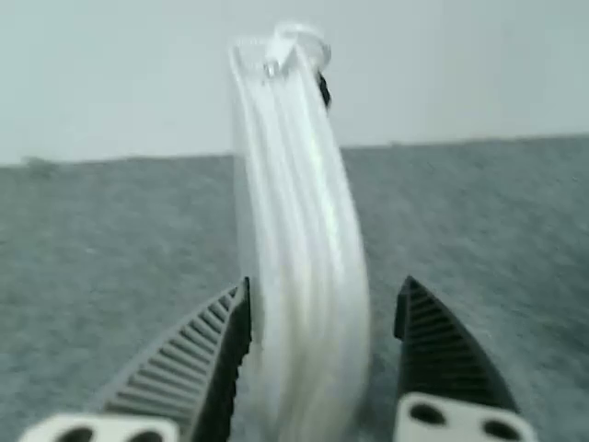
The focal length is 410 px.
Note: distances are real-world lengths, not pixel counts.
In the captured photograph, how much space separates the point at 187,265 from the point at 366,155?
0.21 meters

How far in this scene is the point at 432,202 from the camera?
365 mm

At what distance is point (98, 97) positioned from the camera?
409mm

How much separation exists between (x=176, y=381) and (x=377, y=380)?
196 millimetres

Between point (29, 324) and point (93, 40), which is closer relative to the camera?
point (29, 324)

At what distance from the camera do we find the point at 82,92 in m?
0.41

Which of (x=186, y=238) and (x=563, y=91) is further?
(x=563, y=91)

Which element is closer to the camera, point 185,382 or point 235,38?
point 185,382

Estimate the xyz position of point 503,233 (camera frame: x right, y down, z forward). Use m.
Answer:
(0.170, 0.007, 0.338)

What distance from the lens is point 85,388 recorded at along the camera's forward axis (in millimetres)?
255

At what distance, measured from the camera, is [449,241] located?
33.3 cm

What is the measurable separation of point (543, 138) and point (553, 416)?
0.961 ft

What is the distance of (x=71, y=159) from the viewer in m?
0.45

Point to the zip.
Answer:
[296,44]

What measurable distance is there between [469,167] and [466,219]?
0.07 m

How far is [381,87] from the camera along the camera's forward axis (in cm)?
41.5

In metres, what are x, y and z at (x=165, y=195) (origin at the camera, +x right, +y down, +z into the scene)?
(-0.116, -0.026, 0.375)

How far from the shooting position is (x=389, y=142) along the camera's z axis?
17.67 inches
